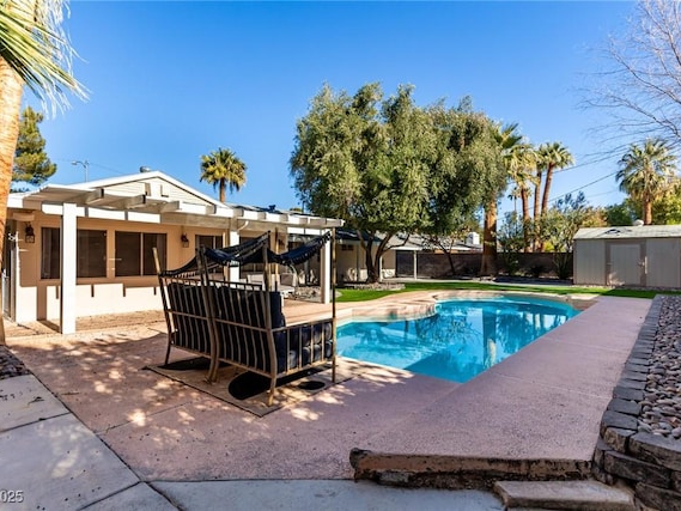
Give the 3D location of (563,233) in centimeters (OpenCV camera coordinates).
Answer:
(1333, -131, 2225)

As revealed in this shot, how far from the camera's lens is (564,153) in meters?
26.6

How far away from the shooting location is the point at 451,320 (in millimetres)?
12442

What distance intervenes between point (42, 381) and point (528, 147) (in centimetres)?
2611

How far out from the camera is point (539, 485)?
273 centimetres

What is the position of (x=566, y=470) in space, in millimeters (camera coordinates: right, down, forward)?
(1703, 1621, 2799)

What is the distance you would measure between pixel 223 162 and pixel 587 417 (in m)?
30.1

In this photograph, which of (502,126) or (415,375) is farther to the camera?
(502,126)

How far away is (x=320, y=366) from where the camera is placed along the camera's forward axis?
5867 mm

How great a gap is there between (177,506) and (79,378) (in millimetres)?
3527

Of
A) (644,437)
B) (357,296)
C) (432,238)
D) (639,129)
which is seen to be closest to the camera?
(644,437)

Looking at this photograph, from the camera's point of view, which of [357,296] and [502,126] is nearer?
[357,296]

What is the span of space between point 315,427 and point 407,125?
1422cm

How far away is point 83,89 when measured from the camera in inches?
103

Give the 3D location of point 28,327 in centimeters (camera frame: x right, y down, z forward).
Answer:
(-687, 157, 811)

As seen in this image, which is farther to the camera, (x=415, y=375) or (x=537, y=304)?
(x=537, y=304)

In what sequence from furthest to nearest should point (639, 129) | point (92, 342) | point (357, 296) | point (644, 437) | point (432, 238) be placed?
point (432, 238) > point (357, 296) > point (92, 342) > point (639, 129) > point (644, 437)

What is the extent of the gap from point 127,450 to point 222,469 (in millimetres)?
958

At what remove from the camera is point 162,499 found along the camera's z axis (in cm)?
261

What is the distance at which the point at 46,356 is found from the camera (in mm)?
6043

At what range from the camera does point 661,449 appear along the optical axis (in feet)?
8.43

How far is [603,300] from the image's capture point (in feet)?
41.6

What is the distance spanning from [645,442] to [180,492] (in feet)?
11.1
